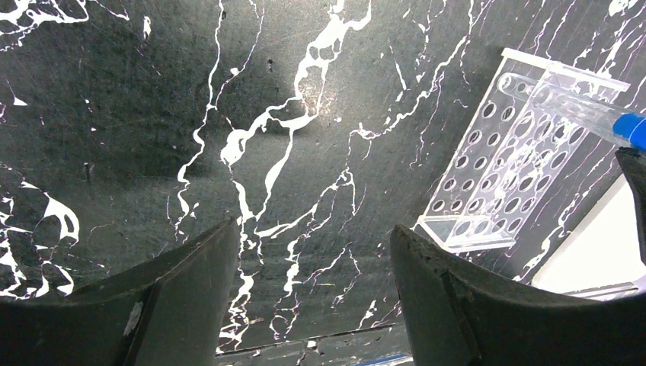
In the depth comparison of the blue cap at (629,128) and the spot at pixel (199,275), the closer one is the spot at pixel (199,275).
distance from the spot at pixel (325,194) to the plate at (503,152) is roughly 14.4 centimeters
Measured from the camera, the closer of the spot at pixel (104,200) and the plate at (503,152) is the spot at pixel (104,200).
In camera coordinates, the spot at pixel (268,292) has a depth of 24.3 centimeters.
Comparing the spot at pixel (171,73) and the spot at pixel (357,77), the more distant object is the spot at pixel (357,77).
The distance separating the blue cap at (629,128) and the spot at pixel (124,279) is roughly 20.0 centimeters.
